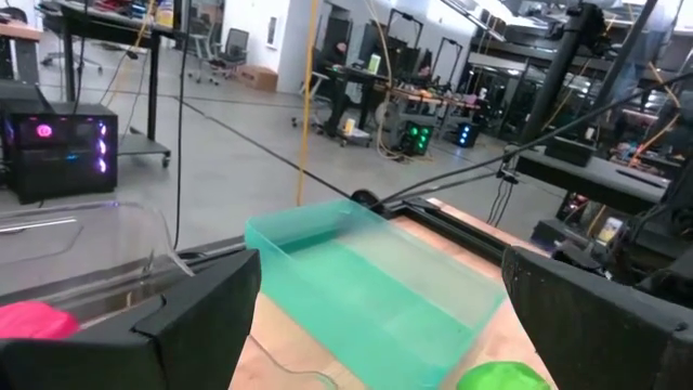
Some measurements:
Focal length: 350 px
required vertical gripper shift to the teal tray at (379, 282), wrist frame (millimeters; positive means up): -210
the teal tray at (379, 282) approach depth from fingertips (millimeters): 308
